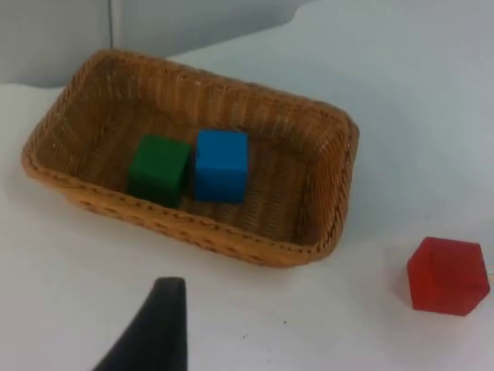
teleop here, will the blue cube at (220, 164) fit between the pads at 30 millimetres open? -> Nope.
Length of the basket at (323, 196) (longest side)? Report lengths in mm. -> 294 millimetres.
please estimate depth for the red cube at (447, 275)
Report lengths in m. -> 0.487 metres.
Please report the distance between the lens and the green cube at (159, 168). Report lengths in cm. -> 51.8 centimetres.
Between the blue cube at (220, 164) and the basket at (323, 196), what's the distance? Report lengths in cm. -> 10.3 centimetres.
